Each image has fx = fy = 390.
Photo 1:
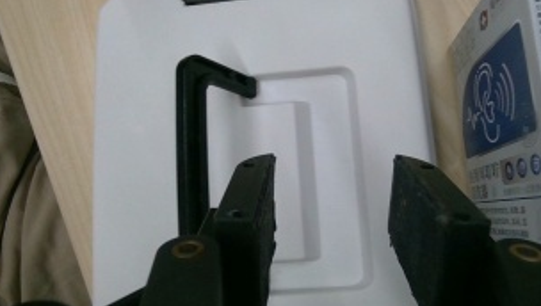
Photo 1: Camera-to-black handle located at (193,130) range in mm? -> 162 mm
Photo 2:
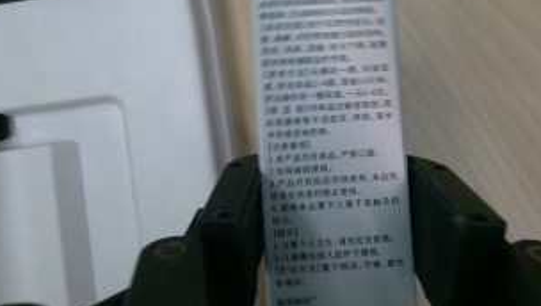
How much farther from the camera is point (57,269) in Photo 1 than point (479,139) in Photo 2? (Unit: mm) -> 149 mm
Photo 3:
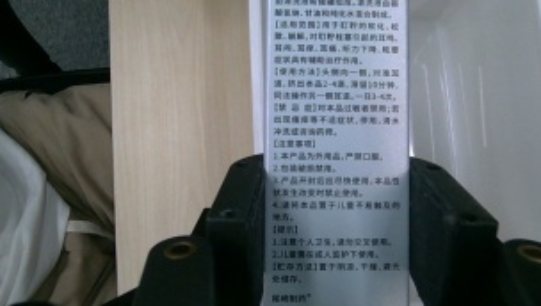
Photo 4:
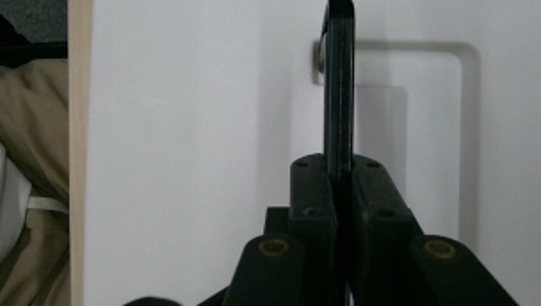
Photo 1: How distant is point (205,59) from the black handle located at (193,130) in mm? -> 33 mm
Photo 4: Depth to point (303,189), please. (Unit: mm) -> 90 mm
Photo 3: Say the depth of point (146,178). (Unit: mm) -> 353 mm
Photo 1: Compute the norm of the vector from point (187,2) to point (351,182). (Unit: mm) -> 132 mm
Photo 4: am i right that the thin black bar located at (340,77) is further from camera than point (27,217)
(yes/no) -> no
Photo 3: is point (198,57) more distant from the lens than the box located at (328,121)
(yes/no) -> yes
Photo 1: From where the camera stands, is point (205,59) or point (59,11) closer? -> point (205,59)
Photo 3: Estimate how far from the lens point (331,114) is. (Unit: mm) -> 94 mm
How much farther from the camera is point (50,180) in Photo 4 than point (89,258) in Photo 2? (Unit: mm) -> 266 mm
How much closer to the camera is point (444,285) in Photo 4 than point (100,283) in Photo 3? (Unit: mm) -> 376 mm
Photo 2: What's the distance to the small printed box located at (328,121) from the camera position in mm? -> 84 mm
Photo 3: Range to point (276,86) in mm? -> 95 mm
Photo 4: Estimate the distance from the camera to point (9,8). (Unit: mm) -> 1065 mm
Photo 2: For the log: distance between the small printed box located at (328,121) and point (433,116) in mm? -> 115 mm
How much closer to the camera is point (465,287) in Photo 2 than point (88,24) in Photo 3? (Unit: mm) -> 1029 mm
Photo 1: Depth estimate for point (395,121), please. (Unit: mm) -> 190 mm
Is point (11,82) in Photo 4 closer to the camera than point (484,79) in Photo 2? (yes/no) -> no
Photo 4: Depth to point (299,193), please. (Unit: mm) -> 89 mm
